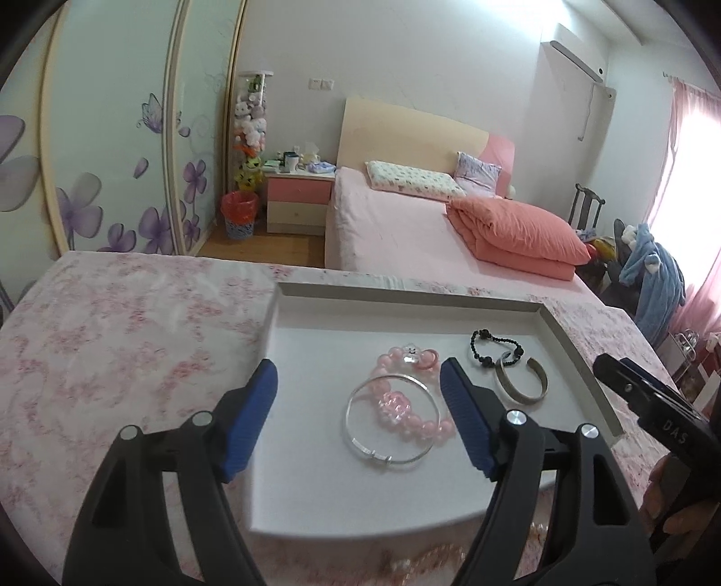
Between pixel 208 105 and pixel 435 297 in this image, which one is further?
pixel 208 105

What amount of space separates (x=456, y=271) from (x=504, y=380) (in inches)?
34.18

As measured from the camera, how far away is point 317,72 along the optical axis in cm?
151.8

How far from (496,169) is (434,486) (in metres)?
2.39

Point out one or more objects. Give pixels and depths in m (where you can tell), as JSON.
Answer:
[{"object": "floral-clothed desk", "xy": [112, 338]}, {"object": "pink bead bracelet", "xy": [408, 396]}, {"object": "silver bangle", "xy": [391, 419]}, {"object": "white tray", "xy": [565, 405], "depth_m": 0.217}]

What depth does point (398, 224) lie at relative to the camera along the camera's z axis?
128.2 centimetres

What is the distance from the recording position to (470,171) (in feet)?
6.23

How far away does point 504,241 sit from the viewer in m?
1.05

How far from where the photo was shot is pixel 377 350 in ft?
0.81

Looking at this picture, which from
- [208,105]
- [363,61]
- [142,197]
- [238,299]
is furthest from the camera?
[363,61]

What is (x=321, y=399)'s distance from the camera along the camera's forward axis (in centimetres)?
19.9

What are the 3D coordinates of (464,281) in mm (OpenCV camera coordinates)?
(394, -45, 990)

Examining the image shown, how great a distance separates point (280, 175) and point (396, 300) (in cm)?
168.7

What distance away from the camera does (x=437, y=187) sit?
1.67 m

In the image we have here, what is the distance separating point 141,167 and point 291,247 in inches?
43.92

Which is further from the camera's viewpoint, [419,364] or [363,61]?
[363,61]

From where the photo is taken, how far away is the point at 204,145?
139.2 centimetres

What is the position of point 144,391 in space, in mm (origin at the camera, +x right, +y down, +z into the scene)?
(-174, 78, 164)
